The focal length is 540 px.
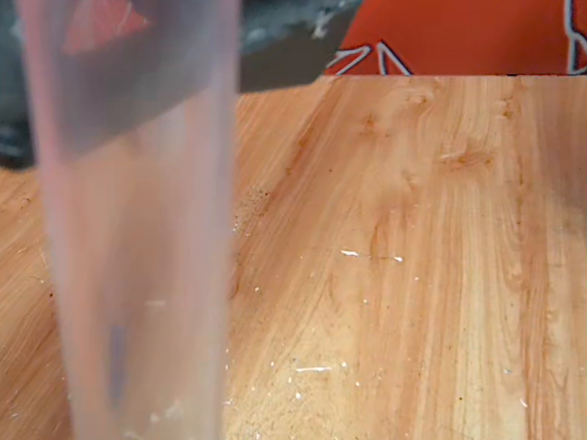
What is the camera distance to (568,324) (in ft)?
1.20

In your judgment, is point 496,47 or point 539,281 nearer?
point 539,281

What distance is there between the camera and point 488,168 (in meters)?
0.50

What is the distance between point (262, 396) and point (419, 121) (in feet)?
1.09

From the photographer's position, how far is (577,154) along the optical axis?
503mm

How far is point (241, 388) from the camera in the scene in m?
0.33

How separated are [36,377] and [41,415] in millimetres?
32

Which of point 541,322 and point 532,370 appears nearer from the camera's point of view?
point 532,370

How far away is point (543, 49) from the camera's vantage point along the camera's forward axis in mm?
689

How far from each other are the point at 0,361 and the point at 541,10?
64.1cm

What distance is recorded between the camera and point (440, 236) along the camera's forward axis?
43.4cm

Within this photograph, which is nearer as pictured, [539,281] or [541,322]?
[541,322]

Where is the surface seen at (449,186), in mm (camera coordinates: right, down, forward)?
(118, -26, 481)

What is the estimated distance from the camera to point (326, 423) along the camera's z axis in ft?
1.03

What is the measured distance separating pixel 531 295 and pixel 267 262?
0.552 ft

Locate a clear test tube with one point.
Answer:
(139,288)

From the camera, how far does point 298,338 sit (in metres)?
0.36

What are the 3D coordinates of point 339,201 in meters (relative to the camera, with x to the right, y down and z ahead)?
(0.033, -0.015, 0.474)
